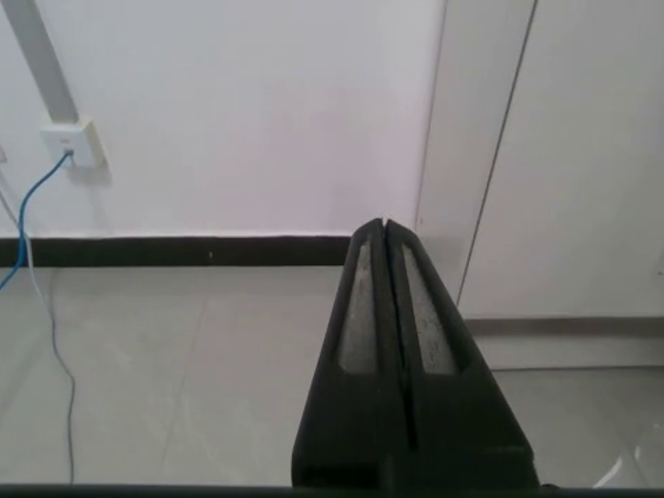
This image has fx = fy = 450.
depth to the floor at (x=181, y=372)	69.3 centimetres
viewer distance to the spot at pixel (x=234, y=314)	76.9 centimetres
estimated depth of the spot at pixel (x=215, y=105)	67.5 centimetres
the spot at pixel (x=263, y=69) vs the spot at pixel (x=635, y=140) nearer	the spot at pixel (x=635, y=140)
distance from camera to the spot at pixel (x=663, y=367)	71.3 centimetres
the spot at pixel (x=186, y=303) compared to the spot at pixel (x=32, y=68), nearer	the spot at pixel (x=32, y=68)
